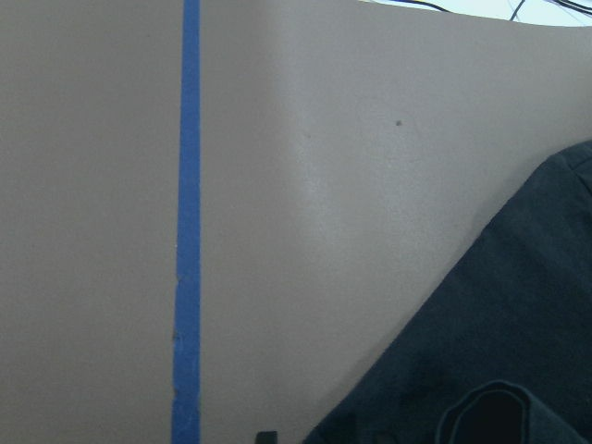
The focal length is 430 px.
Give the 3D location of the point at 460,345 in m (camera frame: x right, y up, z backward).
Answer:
(0.072, -0.053, -0.189)

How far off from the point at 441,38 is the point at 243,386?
272mm

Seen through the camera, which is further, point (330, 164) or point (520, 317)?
point (330, 164)

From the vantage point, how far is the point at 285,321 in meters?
0.182

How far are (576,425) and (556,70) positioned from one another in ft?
0.833

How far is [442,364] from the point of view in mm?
183

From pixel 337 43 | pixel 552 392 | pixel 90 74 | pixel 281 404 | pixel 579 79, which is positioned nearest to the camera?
pixel 281 404

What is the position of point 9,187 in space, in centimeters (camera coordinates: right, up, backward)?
(-12.5, 1.6, -18.7)

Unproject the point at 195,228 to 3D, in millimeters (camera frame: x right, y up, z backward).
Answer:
(-46, -2, -195)

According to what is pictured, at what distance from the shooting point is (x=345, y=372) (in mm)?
177

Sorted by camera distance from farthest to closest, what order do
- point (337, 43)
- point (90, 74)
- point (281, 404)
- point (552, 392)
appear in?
1. point (337, 43)
2. point (90, 74)
3. point (552, 392)
4. point (281, 404)

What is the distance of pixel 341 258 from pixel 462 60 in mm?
189

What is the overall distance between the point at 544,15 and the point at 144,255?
2.082ft

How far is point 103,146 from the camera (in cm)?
20.6

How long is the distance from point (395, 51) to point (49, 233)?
0.236 meters

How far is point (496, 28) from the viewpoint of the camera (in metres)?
0.330

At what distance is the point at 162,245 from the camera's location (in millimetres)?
188

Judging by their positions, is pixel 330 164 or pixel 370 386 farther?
pixel 330 164

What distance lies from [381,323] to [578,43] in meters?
0.309

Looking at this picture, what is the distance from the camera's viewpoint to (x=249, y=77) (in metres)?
0.249

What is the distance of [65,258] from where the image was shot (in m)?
0.176

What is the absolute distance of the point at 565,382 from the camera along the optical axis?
190 millimetres

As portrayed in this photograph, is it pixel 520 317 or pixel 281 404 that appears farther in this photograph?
pixel 520 317
